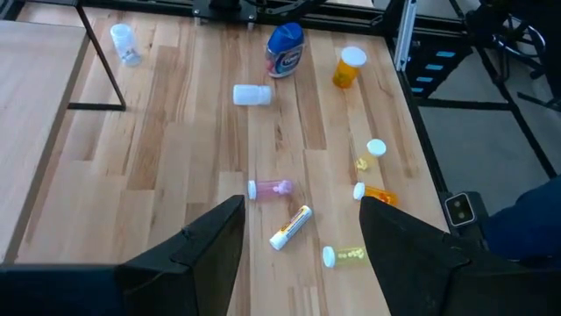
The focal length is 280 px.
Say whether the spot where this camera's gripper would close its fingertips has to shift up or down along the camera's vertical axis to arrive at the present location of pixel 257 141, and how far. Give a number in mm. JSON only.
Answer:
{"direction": "up", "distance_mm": 49}

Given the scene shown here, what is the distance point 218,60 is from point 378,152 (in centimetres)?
33.5

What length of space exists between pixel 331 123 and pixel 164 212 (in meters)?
0.309

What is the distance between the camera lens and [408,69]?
72.8 cm

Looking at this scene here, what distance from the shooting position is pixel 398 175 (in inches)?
18.81

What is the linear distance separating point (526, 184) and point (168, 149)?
192.2 cm

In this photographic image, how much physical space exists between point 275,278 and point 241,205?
0.306 m

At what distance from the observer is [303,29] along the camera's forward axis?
61.5 cm

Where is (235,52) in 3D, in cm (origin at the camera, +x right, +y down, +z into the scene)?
(-9.1, -21.0, 54.9)

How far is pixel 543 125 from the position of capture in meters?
1.834

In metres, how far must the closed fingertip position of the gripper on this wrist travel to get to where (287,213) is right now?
0.310

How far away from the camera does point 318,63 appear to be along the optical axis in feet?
1.879

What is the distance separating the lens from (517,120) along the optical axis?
1.812m

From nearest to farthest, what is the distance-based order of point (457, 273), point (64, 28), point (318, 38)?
point (457, 273) → point (64, 28) → point (318, 38)

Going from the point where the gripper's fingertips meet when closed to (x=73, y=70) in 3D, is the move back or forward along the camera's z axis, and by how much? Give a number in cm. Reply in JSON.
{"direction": "forward", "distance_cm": 18.5}

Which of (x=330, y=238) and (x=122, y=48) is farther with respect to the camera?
(x=122, y=48)

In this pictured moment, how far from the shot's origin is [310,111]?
0.511 meters

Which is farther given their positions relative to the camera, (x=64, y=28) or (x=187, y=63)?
(x=187, y=63)

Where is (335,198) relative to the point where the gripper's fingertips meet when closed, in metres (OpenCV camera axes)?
(0.071, 0.040, 0.329)

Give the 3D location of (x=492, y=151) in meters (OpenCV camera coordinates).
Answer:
(1.230, -0.053, 1.647)

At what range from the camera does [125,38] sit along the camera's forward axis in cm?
45.0

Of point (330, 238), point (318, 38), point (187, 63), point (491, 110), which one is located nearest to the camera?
point (330, 238)

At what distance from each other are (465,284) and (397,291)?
0.028 meters

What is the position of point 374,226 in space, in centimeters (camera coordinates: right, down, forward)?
(3.0, 2.2, 9.3)

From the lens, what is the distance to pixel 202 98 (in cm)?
48.5

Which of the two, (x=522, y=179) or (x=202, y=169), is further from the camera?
(x=522, y=179)

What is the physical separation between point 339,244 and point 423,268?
0.354m
